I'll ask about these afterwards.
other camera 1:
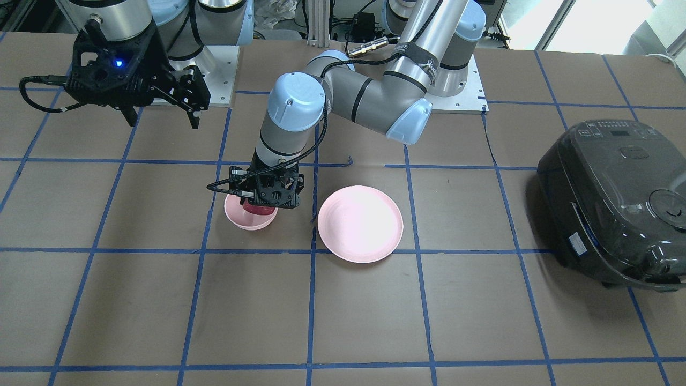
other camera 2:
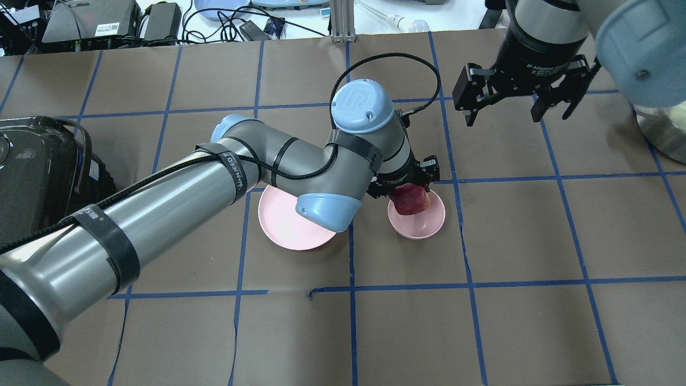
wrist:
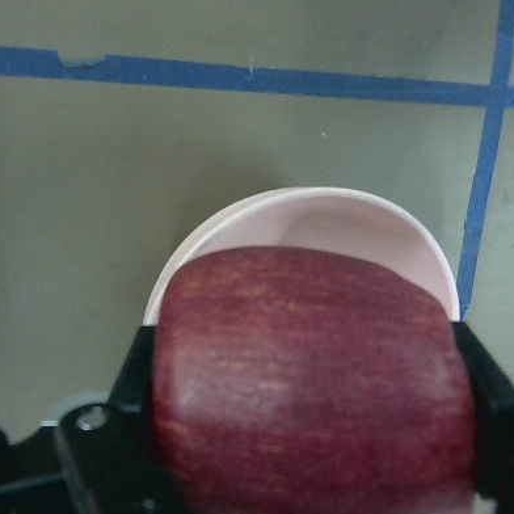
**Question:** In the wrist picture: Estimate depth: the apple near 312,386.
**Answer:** About 11.7 cm.

